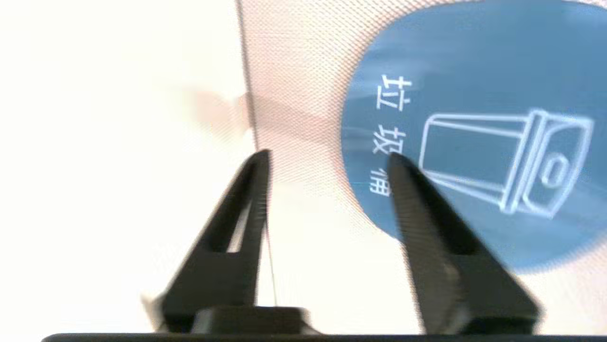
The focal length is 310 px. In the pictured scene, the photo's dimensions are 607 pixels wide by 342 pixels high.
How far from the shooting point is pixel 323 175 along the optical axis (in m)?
0.133

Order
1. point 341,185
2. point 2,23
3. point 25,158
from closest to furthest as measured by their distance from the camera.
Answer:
point 341,185 < point 2,23 < point 25,158

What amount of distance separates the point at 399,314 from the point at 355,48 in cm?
12.3

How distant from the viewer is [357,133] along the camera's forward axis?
0.118m

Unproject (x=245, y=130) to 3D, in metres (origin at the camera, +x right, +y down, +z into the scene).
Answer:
(-0.026, -0.020, 0.137)

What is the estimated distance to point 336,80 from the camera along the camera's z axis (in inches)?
4.30

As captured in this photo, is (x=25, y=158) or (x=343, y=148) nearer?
(x=343, y=148)

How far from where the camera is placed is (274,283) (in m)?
0.191

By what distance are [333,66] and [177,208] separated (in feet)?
0.421

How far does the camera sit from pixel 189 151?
5.99 inches

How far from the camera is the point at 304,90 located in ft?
0.382

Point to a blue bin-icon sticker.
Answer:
(473,133)

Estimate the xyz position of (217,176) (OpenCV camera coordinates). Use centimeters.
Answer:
(-4.3, 0.1, 15.3)

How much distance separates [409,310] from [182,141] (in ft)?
0.451

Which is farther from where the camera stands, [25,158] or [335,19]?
[25,158]

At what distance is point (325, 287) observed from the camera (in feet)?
0.552

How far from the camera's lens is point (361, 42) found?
0.326 feet

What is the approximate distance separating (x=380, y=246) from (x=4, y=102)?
277 mm
